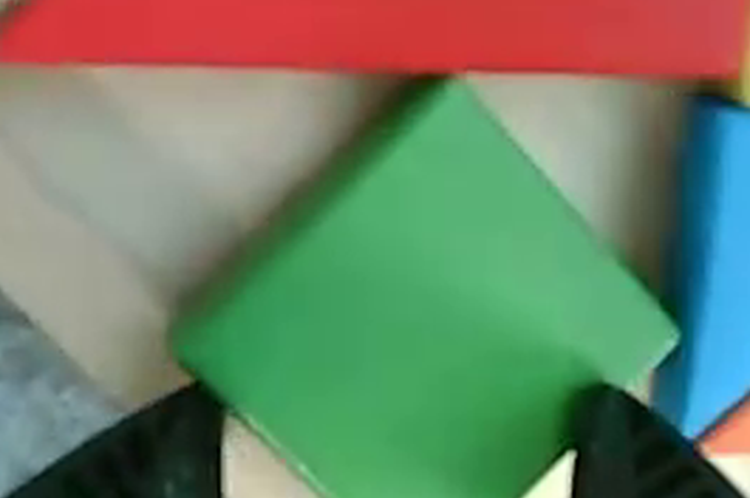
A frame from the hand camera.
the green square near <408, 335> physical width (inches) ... 1.4
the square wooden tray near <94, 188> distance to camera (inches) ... 4.7
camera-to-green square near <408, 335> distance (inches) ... 4.6
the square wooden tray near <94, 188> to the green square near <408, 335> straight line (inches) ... 1.3
